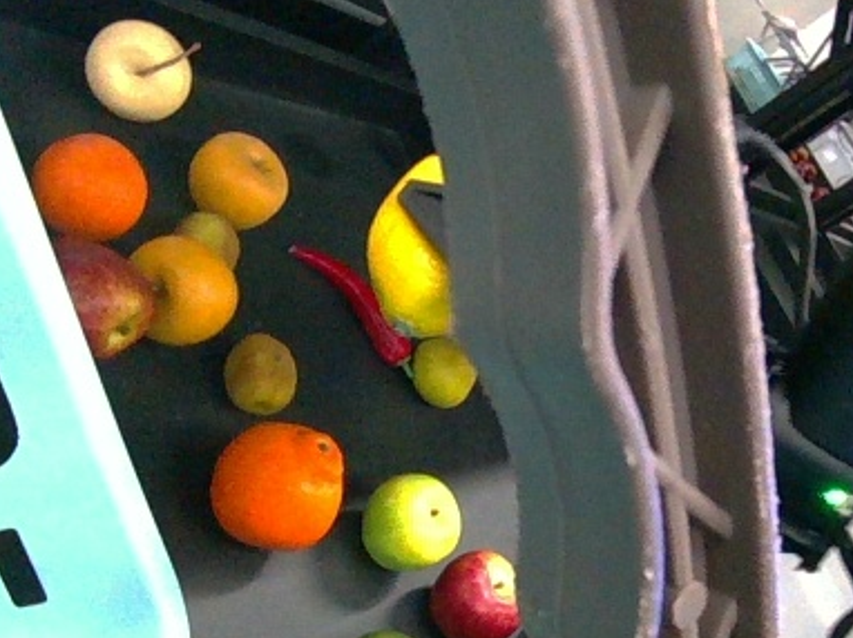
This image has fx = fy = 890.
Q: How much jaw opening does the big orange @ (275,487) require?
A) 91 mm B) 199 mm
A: A
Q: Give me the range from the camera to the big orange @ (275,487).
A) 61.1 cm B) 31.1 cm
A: A
